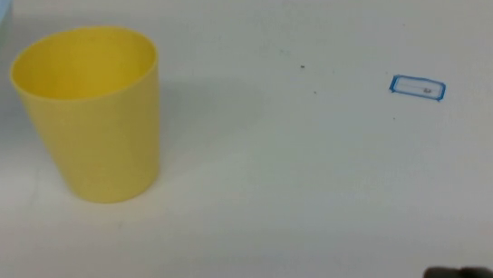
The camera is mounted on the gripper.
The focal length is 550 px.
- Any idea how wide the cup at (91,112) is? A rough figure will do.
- 7 centimetres wide.
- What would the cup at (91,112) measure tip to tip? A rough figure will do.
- It measures roughly 10 centimetres.
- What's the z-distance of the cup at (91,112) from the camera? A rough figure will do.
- Close to 27 centimetres.
